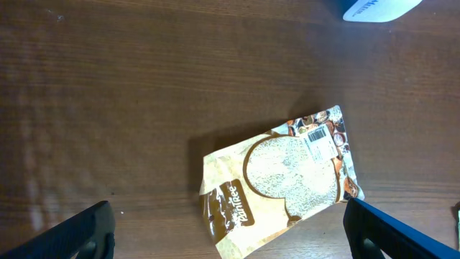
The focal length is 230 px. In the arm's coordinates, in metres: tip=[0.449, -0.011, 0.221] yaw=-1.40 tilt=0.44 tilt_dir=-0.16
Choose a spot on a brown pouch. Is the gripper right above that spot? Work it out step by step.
Brown pouch: pixel (280, 175)
Going straight down, the gripper lands at: (204, 147)
Error right in the picture ≈ 0.106 m
Error up in the picture ≈ -0.039 m
Picture right, in the arm's axes = (cos(yaw), sin(yaw)) = (cos(-1.40), sin(-1.40)) = (0.170, -0.985)
Picture up, in the arm's axes = (-sin(yaw), cos(yaw)) = (0.985, 0.170)
Move = error right × picture right + error up × picture up = 0.106 × (0.170, -0.985) + (-0.039) × (0.985, 0.170) = (-0.020, -0.111) m
Goal = tip + move = (0.449, -0.011) + (-0.020, -0.111) = (0.429, -0.122) m
Length of the move = √((-0.020)² + (-0.111)²) = 0.113 m
Lined up (within 0.02 m)? 0.113 ≥ 0.02, so no
